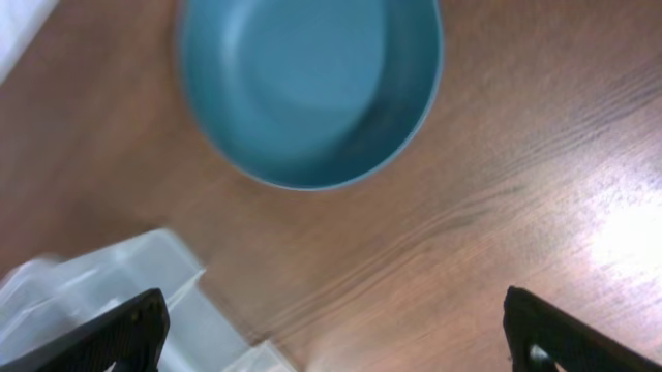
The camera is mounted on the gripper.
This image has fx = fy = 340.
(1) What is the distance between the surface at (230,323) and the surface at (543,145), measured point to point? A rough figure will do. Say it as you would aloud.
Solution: Thirty-five centimetres.
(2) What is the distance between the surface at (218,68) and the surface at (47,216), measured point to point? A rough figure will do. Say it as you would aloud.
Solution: Twenty-eight centimetres.
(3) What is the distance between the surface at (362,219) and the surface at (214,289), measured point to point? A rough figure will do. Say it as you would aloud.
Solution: Eighteen centimetres.
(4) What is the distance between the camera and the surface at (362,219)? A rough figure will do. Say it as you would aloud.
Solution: Thirty-two centimetres.
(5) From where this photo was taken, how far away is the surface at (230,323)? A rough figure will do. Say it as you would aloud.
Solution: Thirty-seven centimetres.
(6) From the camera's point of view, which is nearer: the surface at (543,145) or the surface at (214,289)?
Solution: The surface at (543,145).
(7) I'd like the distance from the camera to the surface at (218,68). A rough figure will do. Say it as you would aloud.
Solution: Thirty centimetres.
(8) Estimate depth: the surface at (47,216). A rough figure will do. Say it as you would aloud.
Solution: Thirty-eight centimetres.
